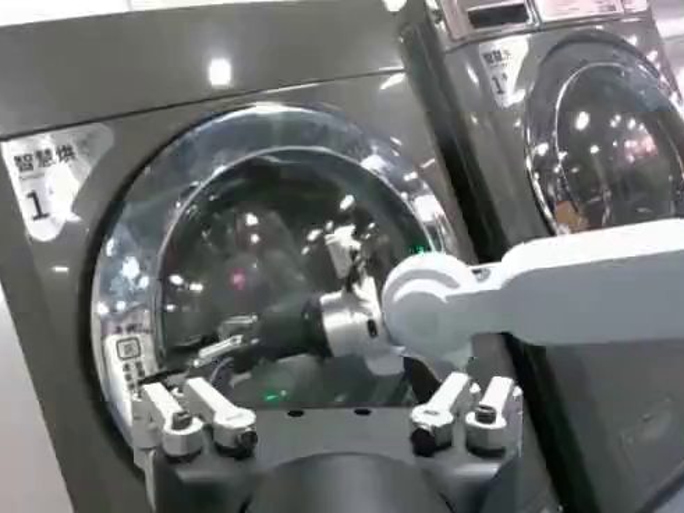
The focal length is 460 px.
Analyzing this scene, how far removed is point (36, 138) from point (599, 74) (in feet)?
3.406

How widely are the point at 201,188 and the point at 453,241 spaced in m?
0.382

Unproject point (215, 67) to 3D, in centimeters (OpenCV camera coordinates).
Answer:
(-17.0, -25.3, 60.1)

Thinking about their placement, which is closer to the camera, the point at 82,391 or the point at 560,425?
the point at 82,391

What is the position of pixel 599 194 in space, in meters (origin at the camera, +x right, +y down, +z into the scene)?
(0.525, -0.127, 0.993)

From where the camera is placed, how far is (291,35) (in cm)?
66.4

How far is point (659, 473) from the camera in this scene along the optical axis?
892 mm

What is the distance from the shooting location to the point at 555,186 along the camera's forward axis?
0.897 metres

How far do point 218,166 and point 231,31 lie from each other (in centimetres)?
20.1

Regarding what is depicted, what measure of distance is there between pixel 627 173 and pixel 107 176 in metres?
1.022

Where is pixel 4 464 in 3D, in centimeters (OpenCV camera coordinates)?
(-81.1, 50.2, 102.5)

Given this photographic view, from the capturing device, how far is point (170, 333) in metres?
0.550

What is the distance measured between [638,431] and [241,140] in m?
0.869

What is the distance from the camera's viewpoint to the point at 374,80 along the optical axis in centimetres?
72.6

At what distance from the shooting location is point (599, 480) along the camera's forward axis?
33.01 inches

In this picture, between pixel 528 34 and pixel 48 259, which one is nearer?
pixel 48 259

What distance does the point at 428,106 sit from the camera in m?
0.842

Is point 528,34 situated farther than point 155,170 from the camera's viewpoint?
Yes

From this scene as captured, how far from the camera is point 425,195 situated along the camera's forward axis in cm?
70.8

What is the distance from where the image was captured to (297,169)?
2.116ft

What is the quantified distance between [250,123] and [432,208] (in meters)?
0.297
